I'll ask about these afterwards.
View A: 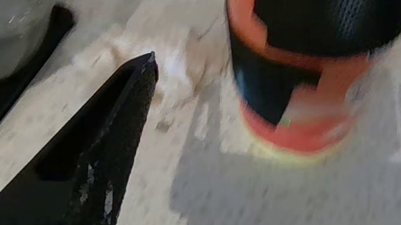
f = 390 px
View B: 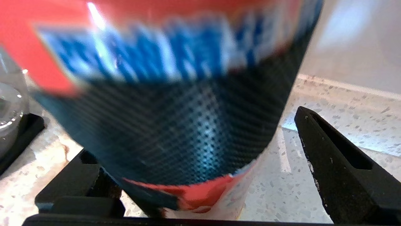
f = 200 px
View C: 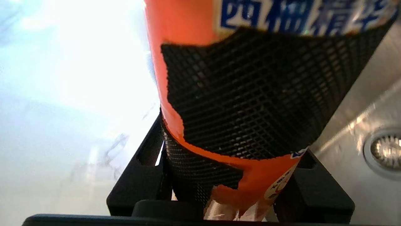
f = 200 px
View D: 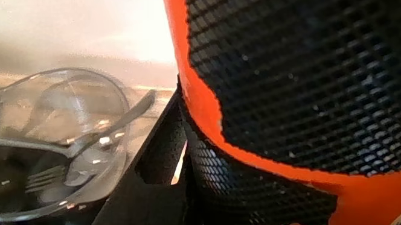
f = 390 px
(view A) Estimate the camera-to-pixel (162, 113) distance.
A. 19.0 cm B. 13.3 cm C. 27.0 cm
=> A
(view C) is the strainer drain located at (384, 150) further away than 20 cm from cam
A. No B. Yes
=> B
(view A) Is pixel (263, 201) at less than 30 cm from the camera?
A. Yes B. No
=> A
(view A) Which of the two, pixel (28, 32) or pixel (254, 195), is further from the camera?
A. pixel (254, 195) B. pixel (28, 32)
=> B
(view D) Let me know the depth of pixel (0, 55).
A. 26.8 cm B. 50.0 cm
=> B
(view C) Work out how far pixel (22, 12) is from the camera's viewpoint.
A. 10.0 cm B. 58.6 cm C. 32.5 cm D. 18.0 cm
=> C
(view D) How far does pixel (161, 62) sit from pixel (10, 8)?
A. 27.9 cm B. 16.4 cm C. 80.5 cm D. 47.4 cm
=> B
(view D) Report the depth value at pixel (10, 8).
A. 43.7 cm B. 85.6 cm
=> A
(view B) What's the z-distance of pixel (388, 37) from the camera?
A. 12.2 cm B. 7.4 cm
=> A
